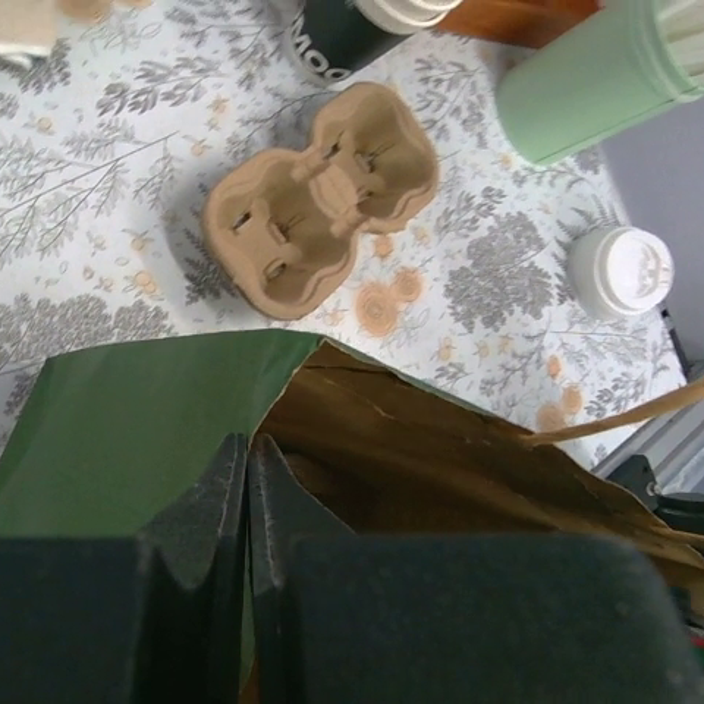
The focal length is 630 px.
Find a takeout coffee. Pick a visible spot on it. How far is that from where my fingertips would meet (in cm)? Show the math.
Where the fingertips would meet: pixel (250, 438), depth ≈ 14.9 cm
Takeout coffee: pixel (621, 272), depth ≈ 60.7 cm
Ahead = object depth - fingertip depth = 60.7 - 14.9 = 45.8 cm
Right of the fingertips ≈ 35.3 cm
Down from the fingertips ≈ -10.3 cm
Distance = √(ahead² + right² + down²) = √(45.8² + 35.3² + (-10.3)²) = 58.7 cm
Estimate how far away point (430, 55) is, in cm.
58.6
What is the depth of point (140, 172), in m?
0.436
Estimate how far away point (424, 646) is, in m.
0.031
